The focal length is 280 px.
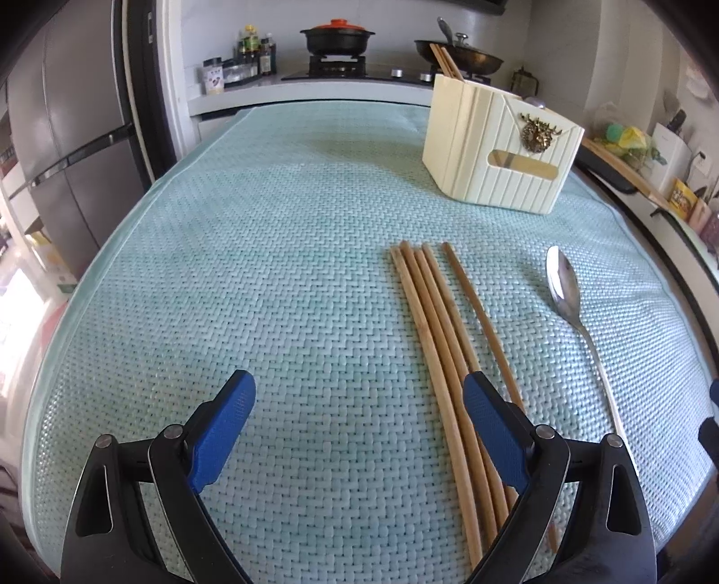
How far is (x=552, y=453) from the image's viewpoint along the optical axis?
0.056m

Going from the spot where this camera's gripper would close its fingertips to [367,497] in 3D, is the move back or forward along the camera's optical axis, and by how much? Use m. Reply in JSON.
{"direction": "back", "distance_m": 0.029}

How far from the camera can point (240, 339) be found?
0.152 m

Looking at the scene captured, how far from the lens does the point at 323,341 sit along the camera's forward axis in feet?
0.509

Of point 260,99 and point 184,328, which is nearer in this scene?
point 184,328

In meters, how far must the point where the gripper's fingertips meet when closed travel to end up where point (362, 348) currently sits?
0.024

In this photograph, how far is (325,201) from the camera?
249mm

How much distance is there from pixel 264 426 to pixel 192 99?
826mm

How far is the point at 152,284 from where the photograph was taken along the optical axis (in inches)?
6.92

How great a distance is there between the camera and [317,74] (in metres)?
0.653

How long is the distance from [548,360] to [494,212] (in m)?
0.177

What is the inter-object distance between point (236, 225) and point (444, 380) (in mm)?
205

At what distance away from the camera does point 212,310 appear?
0.539ft

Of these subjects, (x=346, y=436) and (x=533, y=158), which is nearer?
(x=346, y=436)

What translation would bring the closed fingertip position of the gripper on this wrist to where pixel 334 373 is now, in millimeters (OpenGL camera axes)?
(-12, -5, -12)

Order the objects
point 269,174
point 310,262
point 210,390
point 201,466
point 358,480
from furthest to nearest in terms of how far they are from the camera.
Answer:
point 269,174 > point 310,262 > point 210,390 > point 358,480 > point 201,466

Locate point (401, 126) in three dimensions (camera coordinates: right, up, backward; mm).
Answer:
(83, 320, -443)

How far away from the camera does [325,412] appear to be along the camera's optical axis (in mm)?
128

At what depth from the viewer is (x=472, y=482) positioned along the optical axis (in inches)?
4.10

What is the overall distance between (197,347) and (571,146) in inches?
14.95

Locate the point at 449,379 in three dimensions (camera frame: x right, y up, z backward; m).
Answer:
(0.050, -0.044, -0.139)

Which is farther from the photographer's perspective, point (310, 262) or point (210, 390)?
point (310, 262)

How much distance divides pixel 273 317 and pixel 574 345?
21.2 centimetres

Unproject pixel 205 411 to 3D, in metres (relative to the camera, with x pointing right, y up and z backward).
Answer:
(-0.052, -0.039, -0.079)

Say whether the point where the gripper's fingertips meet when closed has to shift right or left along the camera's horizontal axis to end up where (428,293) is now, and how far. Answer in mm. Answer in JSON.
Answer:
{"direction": "right", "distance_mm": 47}

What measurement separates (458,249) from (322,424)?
0.168 metres

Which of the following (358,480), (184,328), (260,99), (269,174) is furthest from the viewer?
(260,99)
